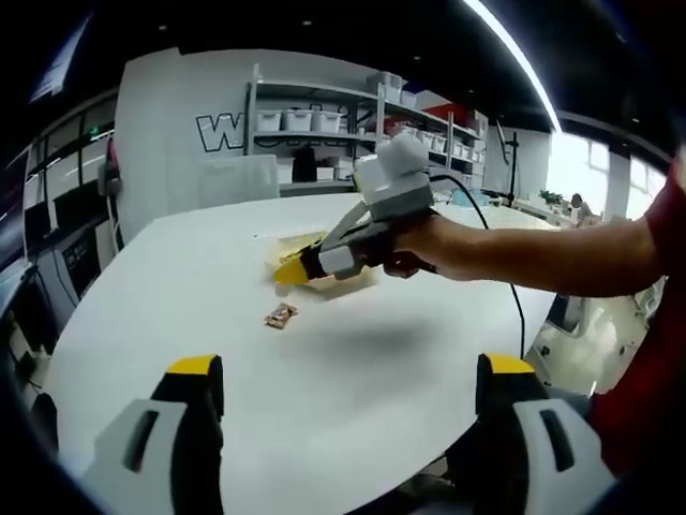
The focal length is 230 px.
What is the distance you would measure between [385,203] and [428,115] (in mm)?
3388

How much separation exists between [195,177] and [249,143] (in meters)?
0.850

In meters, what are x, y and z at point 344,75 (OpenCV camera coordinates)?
(-0.082, -2.506, 2.339)

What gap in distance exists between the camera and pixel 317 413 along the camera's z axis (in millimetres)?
168

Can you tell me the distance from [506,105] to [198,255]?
5.902 meters

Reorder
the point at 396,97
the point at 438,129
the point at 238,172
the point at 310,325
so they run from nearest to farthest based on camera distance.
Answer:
1. the point at 310,325
2. the point at 238,172
3. the point at 396,97
4. the point at 438,129

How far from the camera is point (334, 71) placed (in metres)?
2.250

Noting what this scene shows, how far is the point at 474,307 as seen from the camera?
1.056 ft

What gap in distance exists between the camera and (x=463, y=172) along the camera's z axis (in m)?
3.741

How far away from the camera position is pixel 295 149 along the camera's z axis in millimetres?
2550

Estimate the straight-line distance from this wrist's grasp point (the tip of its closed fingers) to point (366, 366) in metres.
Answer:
0.119

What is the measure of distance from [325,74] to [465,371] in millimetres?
3262

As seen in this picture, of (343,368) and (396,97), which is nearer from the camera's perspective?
(343,368)

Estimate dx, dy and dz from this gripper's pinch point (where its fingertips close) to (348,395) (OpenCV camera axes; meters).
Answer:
(0.001, 0.078, 0.064)

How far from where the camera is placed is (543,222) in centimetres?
116.5

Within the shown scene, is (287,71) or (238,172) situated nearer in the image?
(238,172)

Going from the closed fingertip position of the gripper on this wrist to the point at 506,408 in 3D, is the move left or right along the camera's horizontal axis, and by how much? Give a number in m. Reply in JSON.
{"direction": "right", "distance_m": 0.063}

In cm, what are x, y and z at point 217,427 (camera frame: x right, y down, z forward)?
(-4.3, 5.4, 4.9)

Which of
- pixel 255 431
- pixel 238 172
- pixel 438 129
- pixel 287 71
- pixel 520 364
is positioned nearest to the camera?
pixel 520 364

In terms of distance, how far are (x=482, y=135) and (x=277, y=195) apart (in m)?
4.717

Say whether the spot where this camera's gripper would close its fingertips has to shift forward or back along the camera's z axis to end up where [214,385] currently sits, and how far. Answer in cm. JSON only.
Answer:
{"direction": "back", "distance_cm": 5.4}

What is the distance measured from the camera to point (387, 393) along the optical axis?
192mm

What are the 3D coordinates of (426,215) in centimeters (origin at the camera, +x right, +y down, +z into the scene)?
(7.4, -4.4, 21.1)

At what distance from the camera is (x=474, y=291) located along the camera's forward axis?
0.366m

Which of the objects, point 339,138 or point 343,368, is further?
point 339,138

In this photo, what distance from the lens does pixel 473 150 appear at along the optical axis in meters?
3.394

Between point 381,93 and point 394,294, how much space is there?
2724 mm
